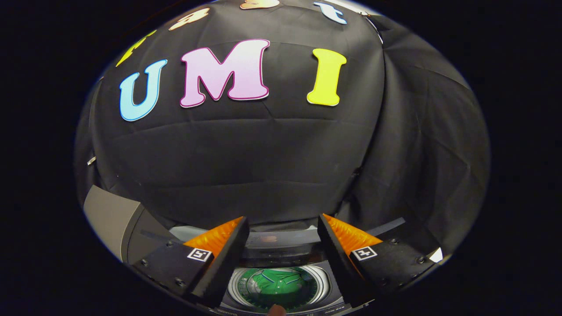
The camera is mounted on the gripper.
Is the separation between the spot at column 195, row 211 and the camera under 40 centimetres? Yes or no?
no
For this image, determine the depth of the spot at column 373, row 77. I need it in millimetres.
474 millimetres
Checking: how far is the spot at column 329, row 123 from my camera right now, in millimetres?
612 millimetres
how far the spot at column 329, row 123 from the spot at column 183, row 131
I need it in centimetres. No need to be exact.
65 centimetres
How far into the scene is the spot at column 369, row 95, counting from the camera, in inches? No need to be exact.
21 inches
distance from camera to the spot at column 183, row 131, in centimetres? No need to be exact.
49 centimetres
